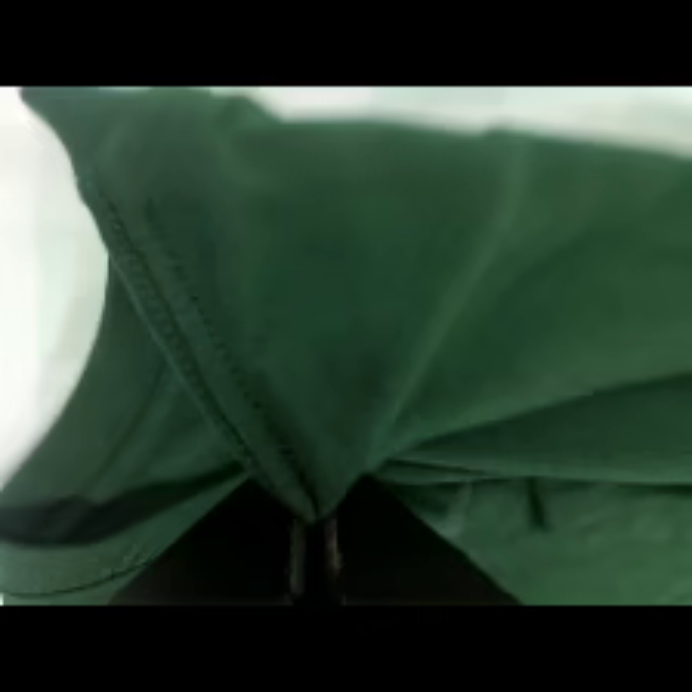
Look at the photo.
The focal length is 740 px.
Please tell me the depth of the spot at pixel (44,350) as seen from the camera.
[A] 7.7 in
[B] 4.0 in
Answer:
A
I want to know how far the spot at pixel (63,341) is from the camera.
[A] 7.8 in
[B] 2.6 in
[C] 4.5 in
Answer:
A
Is the spot at pixel (88,227) set back farther from the camera than the spot at pixel (659,146)?
[A] No
[B] Yes
Answer:
A
The spot at pixel (88,366) is how far from the camera?
[A] 16.2 in
[B] 1.9 in
[C] 7.9 in
[D] 3.9 in
Answer:
C
From the viewpoint of this shot, is the spot at pixel (483,118) under 5 in away?
[A] Yes
[B] No
Answer:
B
Tell me how far into the scene the spot at pixel (650,115) sits, measured from the camera.
[A] 4.5 in
[B] 8.5 in
[C] 16.1 in
Answer:
B
